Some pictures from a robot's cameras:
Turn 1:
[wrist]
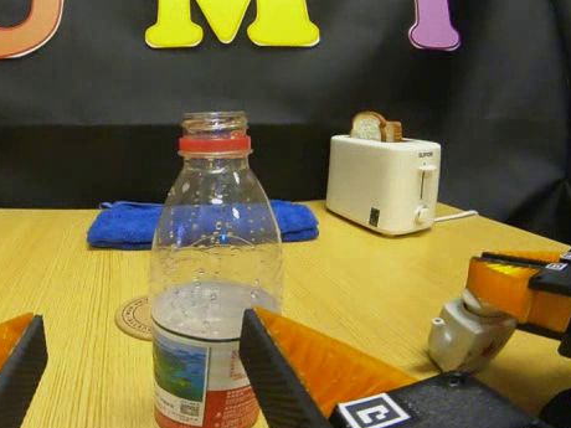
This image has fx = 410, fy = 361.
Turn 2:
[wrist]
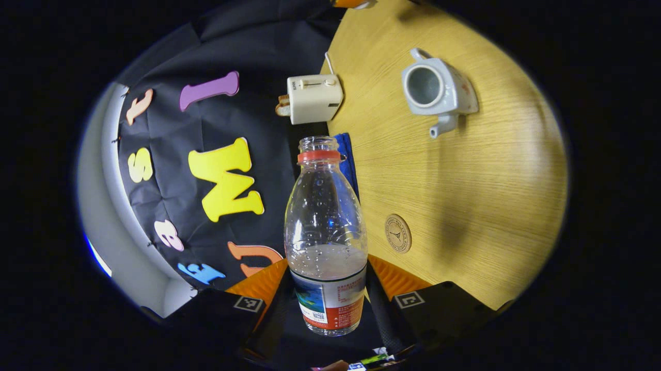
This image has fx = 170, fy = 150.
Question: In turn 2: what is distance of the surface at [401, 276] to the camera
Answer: ~9.2 centimetres

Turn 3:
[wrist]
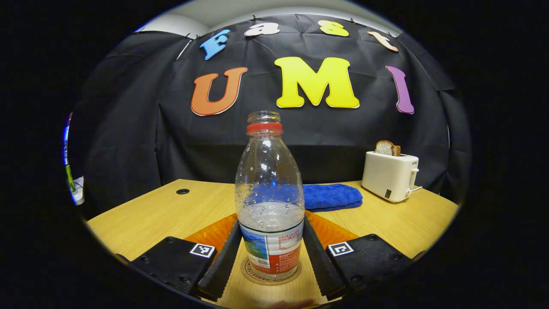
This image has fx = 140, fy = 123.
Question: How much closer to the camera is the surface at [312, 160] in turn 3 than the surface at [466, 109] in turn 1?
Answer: 32.0 centimetres

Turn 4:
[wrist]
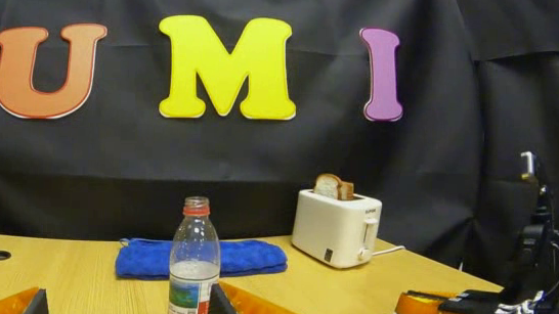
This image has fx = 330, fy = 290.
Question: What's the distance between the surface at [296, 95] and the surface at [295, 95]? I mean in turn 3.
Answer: ~0.3 centimetres

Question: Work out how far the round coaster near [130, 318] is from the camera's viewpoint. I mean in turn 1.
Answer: ~32.5 centimetres

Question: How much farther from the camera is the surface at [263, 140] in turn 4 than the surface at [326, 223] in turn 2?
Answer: 69.1 centimetres

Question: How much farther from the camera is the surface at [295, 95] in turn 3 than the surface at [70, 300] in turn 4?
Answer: 11.4 centimetres

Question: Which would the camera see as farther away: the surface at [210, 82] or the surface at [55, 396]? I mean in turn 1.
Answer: the surface at [210, 82]

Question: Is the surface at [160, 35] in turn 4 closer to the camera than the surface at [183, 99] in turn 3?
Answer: no

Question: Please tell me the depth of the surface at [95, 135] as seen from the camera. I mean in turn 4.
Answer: ~64.5 centimetres

